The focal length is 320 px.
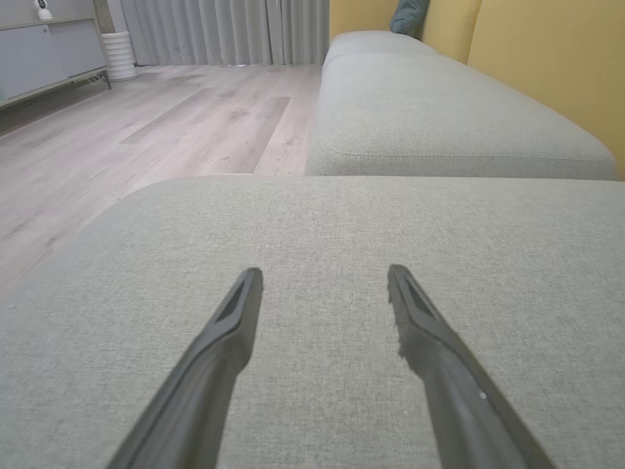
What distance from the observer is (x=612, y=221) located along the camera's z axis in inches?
10.65

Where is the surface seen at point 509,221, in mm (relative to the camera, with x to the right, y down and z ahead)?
(175, -11, 275)

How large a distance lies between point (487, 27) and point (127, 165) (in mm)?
1499

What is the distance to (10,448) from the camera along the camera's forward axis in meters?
0.151

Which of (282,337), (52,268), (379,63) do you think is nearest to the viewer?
(282,337)

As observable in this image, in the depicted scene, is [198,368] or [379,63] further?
[379,63]

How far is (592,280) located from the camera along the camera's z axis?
0.210 meters

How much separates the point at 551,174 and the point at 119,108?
2.373m

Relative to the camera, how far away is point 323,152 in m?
0.577

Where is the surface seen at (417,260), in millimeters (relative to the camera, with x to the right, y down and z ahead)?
(79, 20, 237)

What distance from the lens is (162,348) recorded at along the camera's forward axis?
0.191 metres

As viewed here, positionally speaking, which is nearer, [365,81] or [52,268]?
[52,268]

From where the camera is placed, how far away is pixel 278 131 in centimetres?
163.5

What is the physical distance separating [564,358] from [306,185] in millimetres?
283

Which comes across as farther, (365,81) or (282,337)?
(365,81)

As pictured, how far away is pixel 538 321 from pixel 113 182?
4.521ft

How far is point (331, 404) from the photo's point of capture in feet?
0.513

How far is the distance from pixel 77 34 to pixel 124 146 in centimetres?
137.8

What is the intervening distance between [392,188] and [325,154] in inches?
9.56

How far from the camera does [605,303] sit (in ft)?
0.635

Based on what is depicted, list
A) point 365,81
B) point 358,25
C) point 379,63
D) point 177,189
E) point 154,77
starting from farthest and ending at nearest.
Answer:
1. point 154,77
2. point 358,25
3. point 379,63
4. point 365,81
5. point 177,189

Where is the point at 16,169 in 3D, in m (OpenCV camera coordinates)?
(-1.255, -0.279, 1.351)

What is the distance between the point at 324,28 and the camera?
3.179 metres
